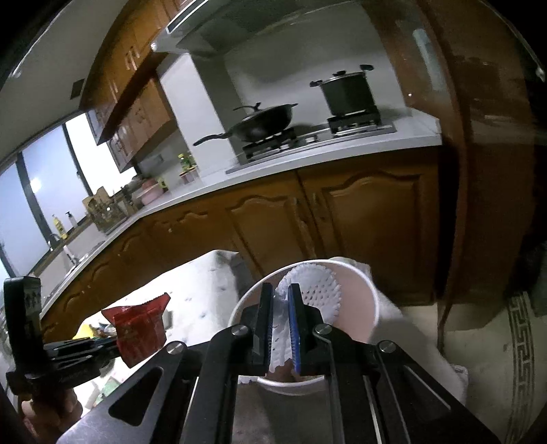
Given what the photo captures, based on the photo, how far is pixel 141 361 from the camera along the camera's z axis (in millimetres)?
141

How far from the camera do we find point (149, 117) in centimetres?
108.9

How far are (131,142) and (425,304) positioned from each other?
226.4 centimetres

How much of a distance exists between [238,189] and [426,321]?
0.991 meters

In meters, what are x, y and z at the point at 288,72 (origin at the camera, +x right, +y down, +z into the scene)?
(0.056, -0.872, 0.893)

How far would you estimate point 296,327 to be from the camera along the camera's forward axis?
8.4 cm

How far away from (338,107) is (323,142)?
220 mm

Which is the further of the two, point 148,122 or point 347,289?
point 148,122

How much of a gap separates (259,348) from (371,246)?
71.8cm

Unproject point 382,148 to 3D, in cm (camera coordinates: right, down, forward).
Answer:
(27.8, -22.6, 47.5)

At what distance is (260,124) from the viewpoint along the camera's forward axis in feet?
2.720

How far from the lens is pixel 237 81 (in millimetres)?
1022

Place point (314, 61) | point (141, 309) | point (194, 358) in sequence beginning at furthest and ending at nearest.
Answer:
point (314, 61), point (141, 309), point (194, 358)

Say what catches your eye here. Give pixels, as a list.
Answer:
- white foam net (318,294)

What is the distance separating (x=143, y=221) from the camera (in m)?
1.379

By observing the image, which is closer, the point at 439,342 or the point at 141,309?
the point at 141,309

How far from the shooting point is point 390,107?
0.799 meters

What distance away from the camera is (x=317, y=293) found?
145 millimetres
